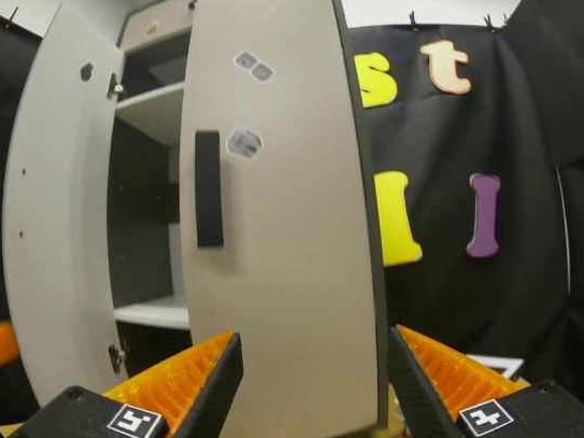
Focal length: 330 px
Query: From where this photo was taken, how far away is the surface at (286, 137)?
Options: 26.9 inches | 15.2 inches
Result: 15.2 inches
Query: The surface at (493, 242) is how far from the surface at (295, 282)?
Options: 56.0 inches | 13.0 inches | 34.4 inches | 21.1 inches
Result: 34.4 inches
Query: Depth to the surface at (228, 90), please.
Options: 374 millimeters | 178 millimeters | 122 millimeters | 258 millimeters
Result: 374 millimeters
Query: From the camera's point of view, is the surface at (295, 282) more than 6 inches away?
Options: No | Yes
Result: Yes
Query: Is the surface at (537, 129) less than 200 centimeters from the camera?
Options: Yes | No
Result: Yes
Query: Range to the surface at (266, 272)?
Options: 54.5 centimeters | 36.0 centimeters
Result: 36.0 centimeters
